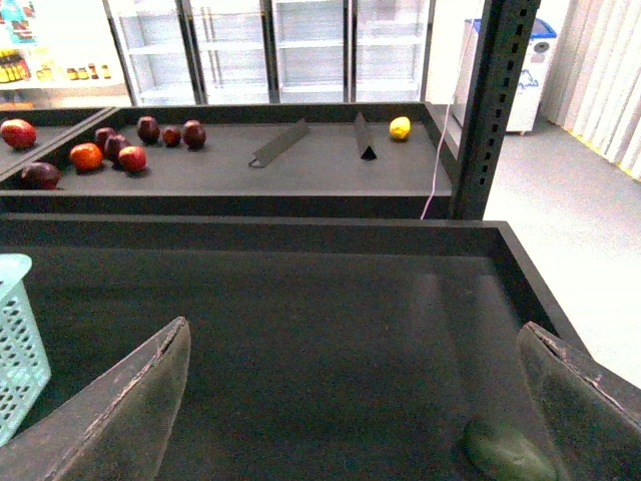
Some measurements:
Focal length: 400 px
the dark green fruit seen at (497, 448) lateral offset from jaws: 18.4 centimetres to the right.
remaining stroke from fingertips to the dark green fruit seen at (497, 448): 18.7 centimetres.
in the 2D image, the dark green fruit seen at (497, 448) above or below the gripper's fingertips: Below.
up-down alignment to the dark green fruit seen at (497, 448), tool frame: 33.8 centimetres down.
